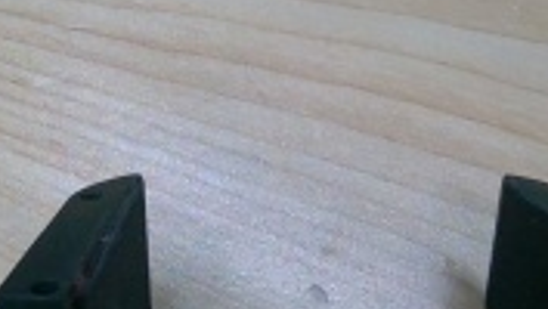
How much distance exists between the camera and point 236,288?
109 millimetres

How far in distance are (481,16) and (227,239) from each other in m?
0.073

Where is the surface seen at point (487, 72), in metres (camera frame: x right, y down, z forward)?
(0.042, -0.016, 0.134)

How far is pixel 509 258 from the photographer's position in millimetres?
89

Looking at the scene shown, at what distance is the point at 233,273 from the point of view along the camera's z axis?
11.0 cm

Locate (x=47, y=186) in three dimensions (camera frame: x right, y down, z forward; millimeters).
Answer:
(-40, 6, 119)

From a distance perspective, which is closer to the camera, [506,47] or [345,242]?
[345,242]

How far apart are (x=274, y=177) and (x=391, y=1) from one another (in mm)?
50

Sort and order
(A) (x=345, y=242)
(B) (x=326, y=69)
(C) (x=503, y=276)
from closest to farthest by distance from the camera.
(C) (x=503, y=276) < (A) (x=345, y=242) < (B) (x=326, y=69)

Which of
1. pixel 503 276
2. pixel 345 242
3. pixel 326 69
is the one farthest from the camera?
pixel 326 69

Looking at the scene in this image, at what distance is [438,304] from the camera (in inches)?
4.23

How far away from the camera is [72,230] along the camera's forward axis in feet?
0.253

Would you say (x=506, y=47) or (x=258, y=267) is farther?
(x=506, y=47)

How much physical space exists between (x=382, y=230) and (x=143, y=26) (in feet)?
0.212

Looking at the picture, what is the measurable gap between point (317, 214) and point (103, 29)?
0.060 m

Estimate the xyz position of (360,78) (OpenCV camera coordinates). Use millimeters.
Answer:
(17, -15, 133)

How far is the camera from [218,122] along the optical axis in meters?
0.127

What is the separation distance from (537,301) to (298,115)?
0.059 m

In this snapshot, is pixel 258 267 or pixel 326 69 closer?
pixel 258 267

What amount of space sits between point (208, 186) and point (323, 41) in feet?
0.132

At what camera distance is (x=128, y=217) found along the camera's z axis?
84 millimetres

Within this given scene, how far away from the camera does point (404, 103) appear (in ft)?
0.426

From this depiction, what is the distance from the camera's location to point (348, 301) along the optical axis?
0.353 feet
